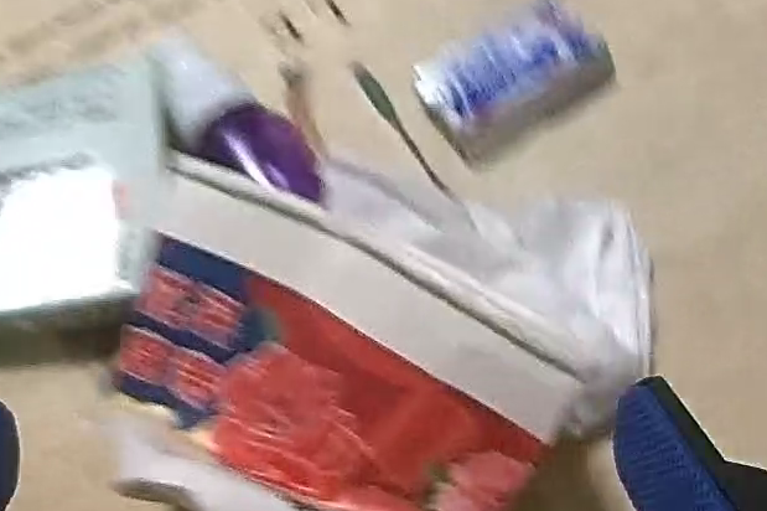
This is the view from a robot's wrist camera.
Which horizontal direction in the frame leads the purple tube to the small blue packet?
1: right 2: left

1: right

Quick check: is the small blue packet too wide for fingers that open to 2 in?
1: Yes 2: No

2: No

